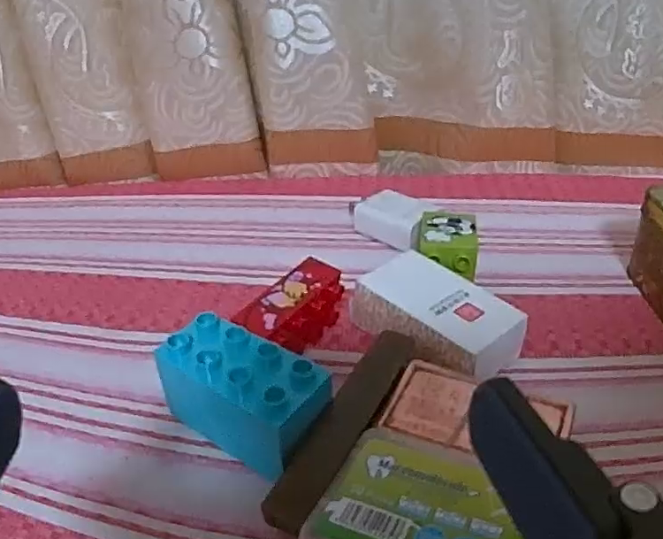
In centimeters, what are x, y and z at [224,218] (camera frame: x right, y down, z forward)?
(-7.7, -3.7, 38.3)

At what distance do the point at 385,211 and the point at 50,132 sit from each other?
31.2 cm

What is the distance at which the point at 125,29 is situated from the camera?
371 mm

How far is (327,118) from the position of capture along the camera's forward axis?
0.407m

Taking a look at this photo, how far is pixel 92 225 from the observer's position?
15.05 inches

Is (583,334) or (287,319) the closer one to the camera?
(287,319)

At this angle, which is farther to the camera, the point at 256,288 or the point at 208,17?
the point at 208,17

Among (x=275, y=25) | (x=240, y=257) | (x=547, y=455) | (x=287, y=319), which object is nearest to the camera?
(x=547, y=455)

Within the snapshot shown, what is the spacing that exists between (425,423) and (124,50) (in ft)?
1.202

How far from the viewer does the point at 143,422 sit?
0.713 feet

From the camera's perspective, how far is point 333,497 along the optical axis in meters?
0.159

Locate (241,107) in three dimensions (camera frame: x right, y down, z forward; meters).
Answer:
(-0.069, -0.127, 0.406)

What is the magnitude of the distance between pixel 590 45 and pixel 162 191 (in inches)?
14.77

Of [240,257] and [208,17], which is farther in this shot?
[208,17]

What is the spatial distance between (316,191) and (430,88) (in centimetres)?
12.5

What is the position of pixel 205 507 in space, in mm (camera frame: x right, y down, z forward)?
(-43, 88, 182)

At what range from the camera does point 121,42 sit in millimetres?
385

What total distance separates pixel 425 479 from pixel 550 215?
0.862 feet

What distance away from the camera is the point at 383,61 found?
409 millimetres

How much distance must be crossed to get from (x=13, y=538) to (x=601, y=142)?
485 mm

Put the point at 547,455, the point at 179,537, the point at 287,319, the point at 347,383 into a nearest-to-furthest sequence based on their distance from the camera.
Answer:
the point at 547,455 → the point at 179,537 → the point at 347,383 → the point at 287,319

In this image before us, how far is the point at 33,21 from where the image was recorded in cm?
36.1

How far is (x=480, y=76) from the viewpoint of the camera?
0.392 meters
